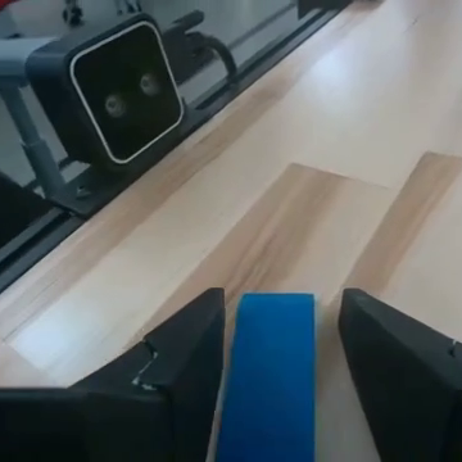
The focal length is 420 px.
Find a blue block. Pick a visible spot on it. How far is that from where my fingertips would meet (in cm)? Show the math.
Where the fingertips would meet: at (287, 304), depth ≈ 10.9 cm
Blue block: at (277, 331), depth ≈ 11.0 cm
Forward = object depth - fingertip depth = 11.0 - 10.9 = 0.1 cm
Right of the fingertips ≈ -0.2 cm
Down from the fingertips ≈ 0.7 cm
Total distance = √(forward² + right² + down²) = √(0.1² + (-0.2)² + 0.7²) = 0.7 cm
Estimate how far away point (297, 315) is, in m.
0.113
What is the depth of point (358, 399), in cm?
9.7
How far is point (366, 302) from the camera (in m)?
0.095
